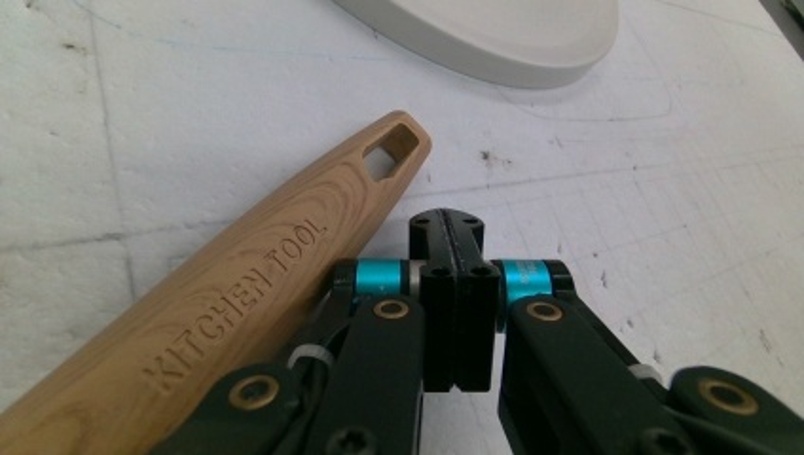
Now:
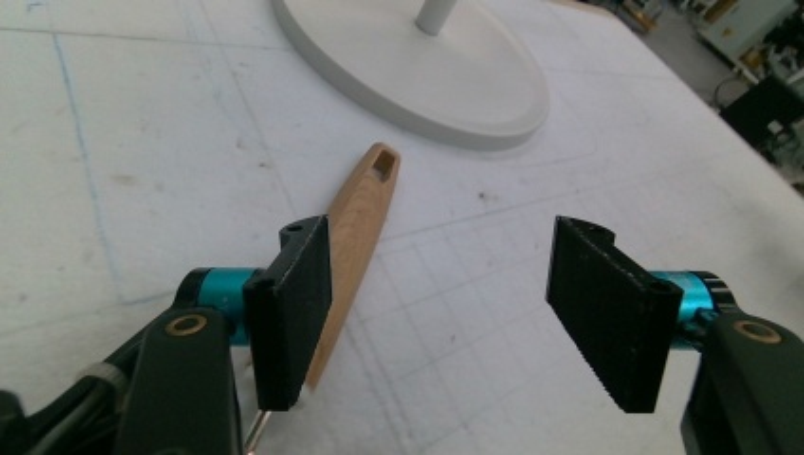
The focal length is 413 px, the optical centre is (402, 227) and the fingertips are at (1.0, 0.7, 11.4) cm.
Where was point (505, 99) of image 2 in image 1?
[552, 13]
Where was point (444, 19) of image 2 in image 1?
out of view
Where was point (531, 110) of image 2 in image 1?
[589, 36]
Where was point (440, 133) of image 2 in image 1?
[440, 48]
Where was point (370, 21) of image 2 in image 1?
out of view
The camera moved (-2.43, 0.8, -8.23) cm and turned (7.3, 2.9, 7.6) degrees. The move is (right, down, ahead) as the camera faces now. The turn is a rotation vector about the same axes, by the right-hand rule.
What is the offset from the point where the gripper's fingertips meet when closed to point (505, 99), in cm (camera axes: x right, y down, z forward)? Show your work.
In image 1: (552, 13)
Lens distortion: small
Without the rotation = (552, 13) rotated by (-7.3, -2.9, -7.6) degrees = (497, 63)
Parallax in y = 63 - 99 = -36 px
Pixels from centre = 63 - 227 = -164 px
Depth = (focal length * move down - pixels from centre * move ahead) / parallax = (413 * 0.8 - (-164) * (-8.23)) / (-36) = (330.4 - 1349.72) / (-36) = -1019.32 / (-36) = 28.3 cm
Right of the camera = (x - centre x) * depth / focal length = (505 - 402) * 28.3 / 413 = 7.1 cm
Down from the camera = (y - centre y) * depth / focal length = (99 - 227) * 28.3 / 413 = -8.8 cm
From the fingertips = (right, down, depth) - fingertips = (7.1, -8.8, 28.3) - (1.0, 0.7, 11.4) = (6.1, -9.5, 16.9) cm
Between the fingers? no
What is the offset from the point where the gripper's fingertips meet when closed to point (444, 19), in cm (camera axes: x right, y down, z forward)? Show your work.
In image 1: out of view, so can't triangulate
Depth ≈ 28.3 cm
Right of the camera = (x - centre x) * depth / focal length = (444 - 402) * 28.3 / 413 = 2.9 cm
Down from the camera = (y - centre y) * depth / focal length = (19 - 227) * 28.3 / 413 = -14.3 cm
From the fingertips = (right, down, depth) - fingertips = (2.9, -14.3, 28.3) - (1.0, 0.7, 11.4) = (1.9, -15.0, 16.9) cm
Between the fingers? no
